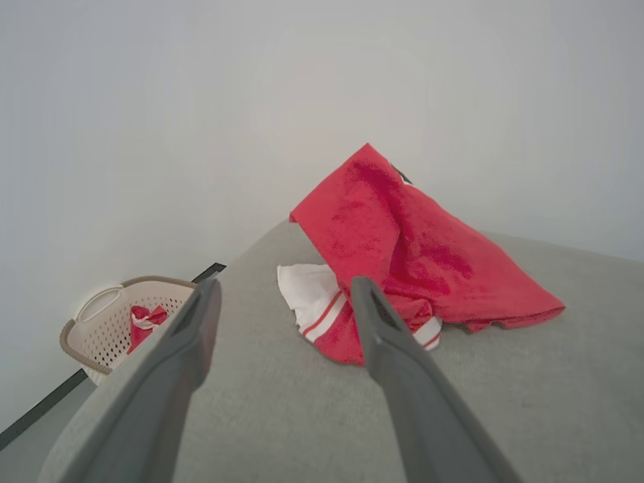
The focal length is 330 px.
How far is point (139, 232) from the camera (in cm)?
75.7
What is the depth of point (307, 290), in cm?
34.1
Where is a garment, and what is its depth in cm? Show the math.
Position in the image: (387, 237)
Endpoints: (315, 188), (488, 325)
Span in pixels = √((488 − 315)² + (325 − 188)²) = 221 px
Physical span ≈ 19.1 cm
Depth = focal length × physical span ÷ span in pixels = 330 × 19.1 ÷ 221 = 28.5 cm
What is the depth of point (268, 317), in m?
0.324
